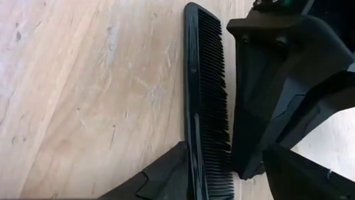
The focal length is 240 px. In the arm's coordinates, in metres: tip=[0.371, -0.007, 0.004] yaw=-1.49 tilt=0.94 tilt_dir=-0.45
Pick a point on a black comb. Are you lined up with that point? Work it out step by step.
Black comb: at (203, 109)
Spot straight below the gripper: (215, 154)
Gap right in the picture: about -0.007 m
Gap up in the picture: about 0.021 m
Picture right, in the arm's axes = (cos(yaw), sin(yaw)) = (cos(-1.49), sin(-1.49)) = (0.081, -0.997)
Picture up, in the arm's axes = (-sin(yaw), cos(yaw)) = (0.997, 0.081)
Move = gap right * picture right + gap up * picture up = -0.007 * (0.081, -0.997) + 0.021 * (0.997, 0.081) = (0.020, 0.009) m
New position = tip + move = (0.371, -0.007) + (0.020, 0.009) = (0.391, 0.002) m
Length of the move = sqrt(0.020^2 + 0.009^2) = 0.022 m
Lined up (within 0.02 m)? 0.022 >= 0.02, so no
